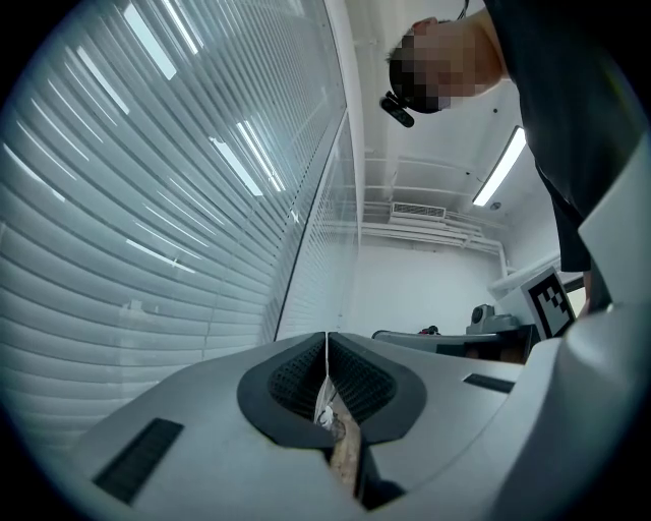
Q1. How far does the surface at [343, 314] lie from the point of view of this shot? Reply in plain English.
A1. The distance from the camera to the surface at [343, 314] is 1.49 m.

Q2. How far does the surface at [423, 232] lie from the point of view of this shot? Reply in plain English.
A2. The distance from the camera to the surface at [423, 232] is 2.28 m.

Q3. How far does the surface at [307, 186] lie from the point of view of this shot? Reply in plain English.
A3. The distance from the camera to the surface at [307, 186] is 0.40 m.

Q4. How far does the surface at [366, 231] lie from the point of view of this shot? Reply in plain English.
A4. The distance from the camera to the surface at [366, 231] is 2.62 m.

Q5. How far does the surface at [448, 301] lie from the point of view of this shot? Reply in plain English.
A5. The distance from the camera to the surface at [448, 301] is 2.20 m.

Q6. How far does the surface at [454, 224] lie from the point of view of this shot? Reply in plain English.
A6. The distance from the camera to the surface at [454, 224] is 2.13 m.

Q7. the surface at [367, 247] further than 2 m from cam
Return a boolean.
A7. True

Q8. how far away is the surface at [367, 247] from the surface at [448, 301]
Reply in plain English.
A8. Straight-line distance, the surface at [448, 301] to the surface at [367, 247]: 1.75 m.

